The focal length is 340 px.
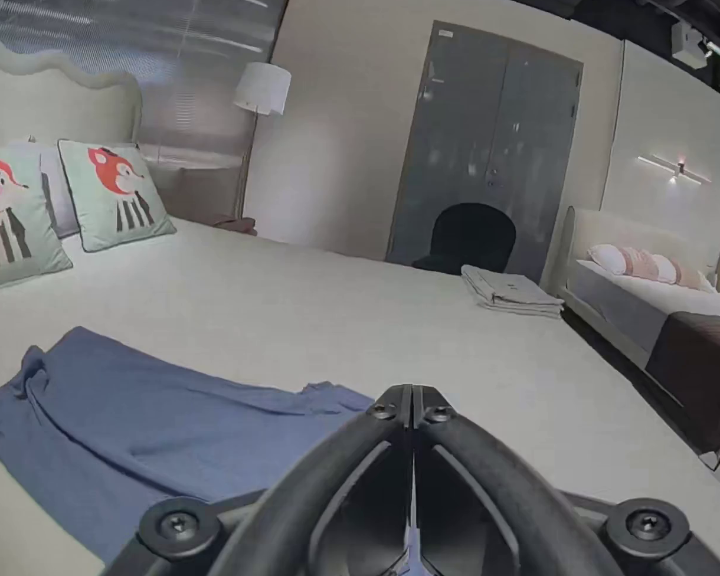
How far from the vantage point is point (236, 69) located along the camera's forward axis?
2.118 metres

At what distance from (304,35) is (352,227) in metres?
1.816

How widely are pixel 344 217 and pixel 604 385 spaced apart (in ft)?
8.196

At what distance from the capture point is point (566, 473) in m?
0.357

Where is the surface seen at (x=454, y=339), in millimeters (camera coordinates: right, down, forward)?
(212, 121, 740)

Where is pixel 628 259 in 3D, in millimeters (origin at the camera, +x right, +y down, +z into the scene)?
(2087, -167, 2045)

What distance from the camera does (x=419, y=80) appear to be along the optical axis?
7.891 feet

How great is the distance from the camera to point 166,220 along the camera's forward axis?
1.136 meters

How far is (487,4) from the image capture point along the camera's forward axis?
6.794 ft

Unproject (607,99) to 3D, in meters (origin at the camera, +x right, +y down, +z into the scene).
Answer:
(2.228, -1.705, 2.143)

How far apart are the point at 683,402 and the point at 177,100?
317.2 centimetres

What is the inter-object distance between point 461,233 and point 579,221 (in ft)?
4.432

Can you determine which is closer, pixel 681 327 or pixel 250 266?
pixel 250 266

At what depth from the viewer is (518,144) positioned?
245.3 cm

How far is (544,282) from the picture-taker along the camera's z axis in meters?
2.792

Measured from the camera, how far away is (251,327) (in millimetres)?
651

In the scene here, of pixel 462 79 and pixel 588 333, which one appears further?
pixel 462 79

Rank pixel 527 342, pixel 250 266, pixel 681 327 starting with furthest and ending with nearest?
pixel 681 327, pixel 250 266, pixel 527 342

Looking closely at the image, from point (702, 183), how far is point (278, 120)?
14.511 feet

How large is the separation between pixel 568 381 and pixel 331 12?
3230 millimetres

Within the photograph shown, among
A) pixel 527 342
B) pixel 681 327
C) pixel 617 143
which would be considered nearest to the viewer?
pixel 527 342

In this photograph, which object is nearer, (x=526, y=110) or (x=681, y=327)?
(x=681, y=327)

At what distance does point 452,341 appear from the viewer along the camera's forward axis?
2.380 feet
